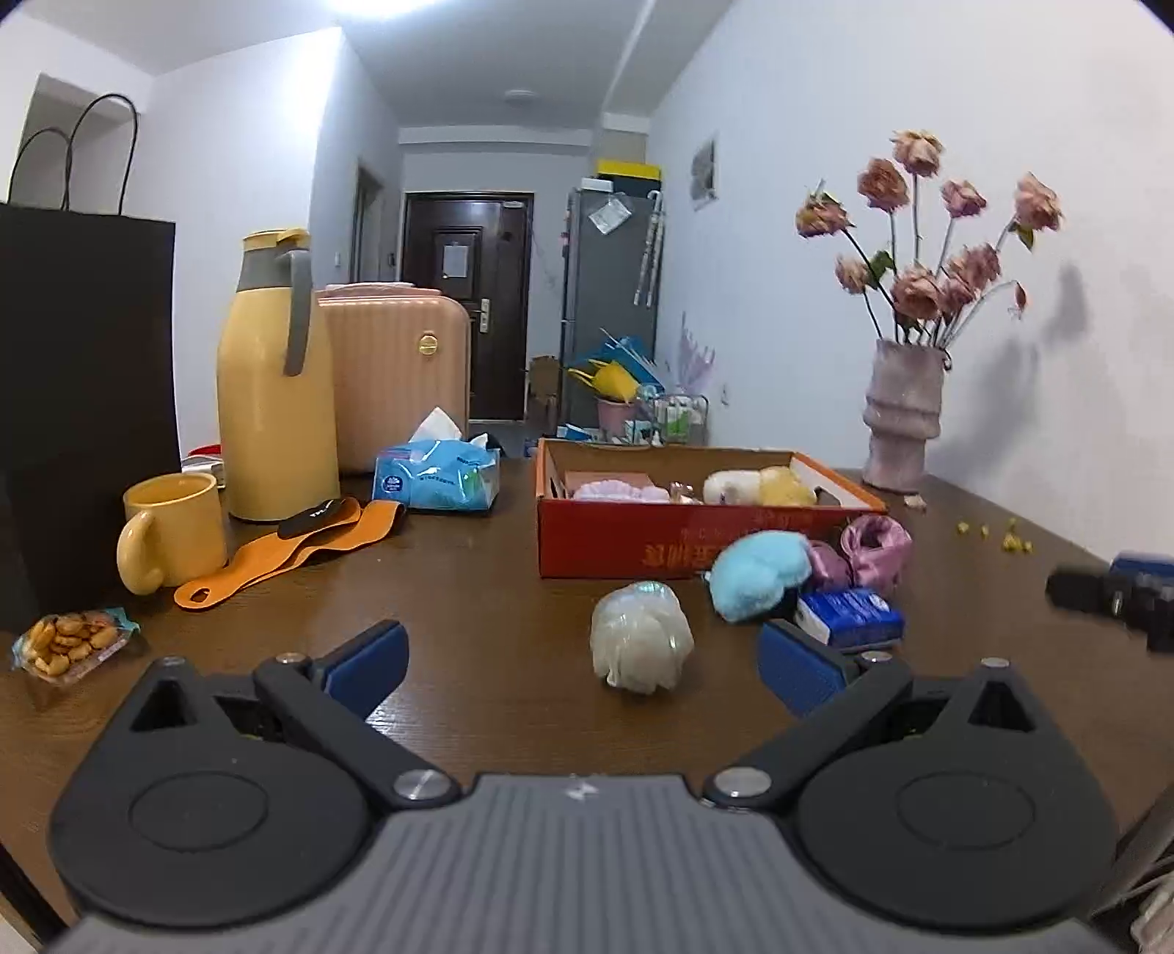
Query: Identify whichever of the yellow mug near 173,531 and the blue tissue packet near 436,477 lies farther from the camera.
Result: The blue tissue packet
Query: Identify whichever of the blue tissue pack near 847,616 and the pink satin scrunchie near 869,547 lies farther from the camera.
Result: The pink satin scrunchie
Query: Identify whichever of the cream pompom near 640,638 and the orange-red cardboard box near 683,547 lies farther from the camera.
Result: The orange-red cardboard box
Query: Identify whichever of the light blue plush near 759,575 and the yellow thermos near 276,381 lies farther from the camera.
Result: The yellow thermos
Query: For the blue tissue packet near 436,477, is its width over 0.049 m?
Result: Yes
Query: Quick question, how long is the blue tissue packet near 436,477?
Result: 0.140 m
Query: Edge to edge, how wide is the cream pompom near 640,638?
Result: 0.059 m
